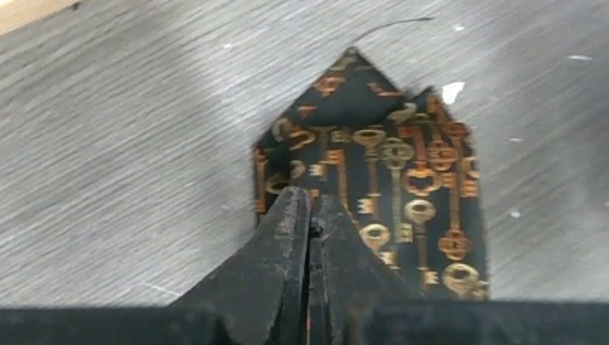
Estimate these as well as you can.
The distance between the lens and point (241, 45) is 9.9 in.
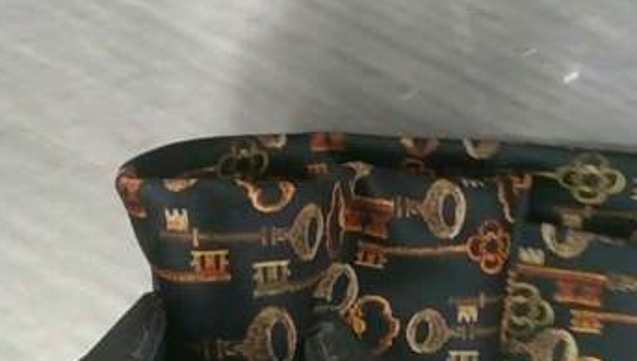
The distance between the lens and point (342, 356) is 4.3 in.
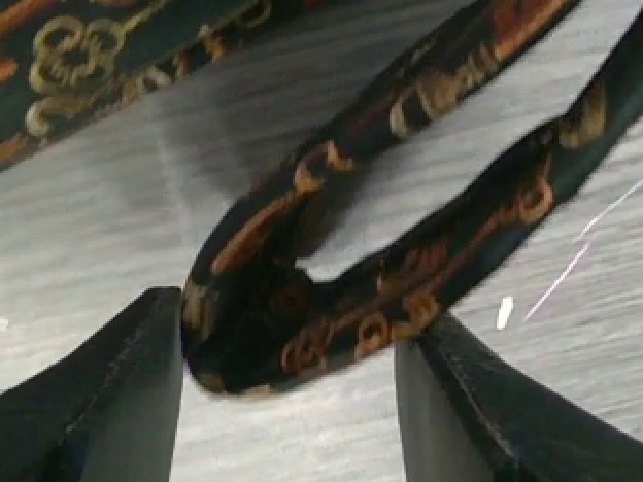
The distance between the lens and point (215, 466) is 8.0 in.
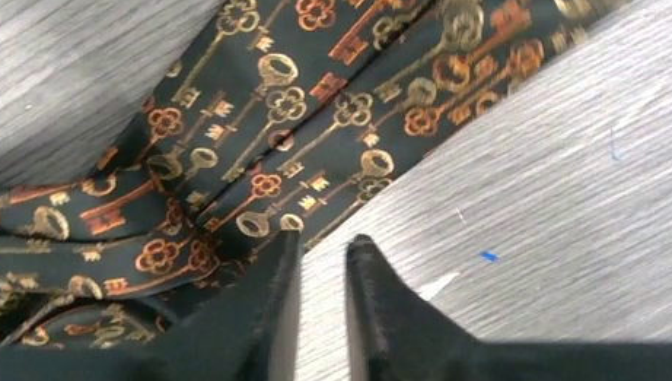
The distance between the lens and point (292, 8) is 6.4 in.
